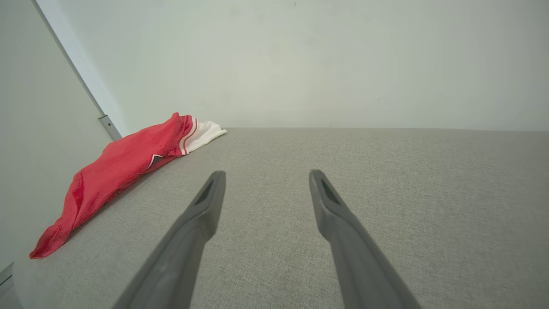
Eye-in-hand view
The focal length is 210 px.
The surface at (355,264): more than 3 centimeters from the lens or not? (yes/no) yes
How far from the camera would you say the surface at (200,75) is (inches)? 26.8
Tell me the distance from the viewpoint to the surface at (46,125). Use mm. 767
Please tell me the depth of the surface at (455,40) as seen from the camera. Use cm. 38.4
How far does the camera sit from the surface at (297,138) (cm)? 40.9
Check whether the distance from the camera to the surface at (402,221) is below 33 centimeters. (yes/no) yes
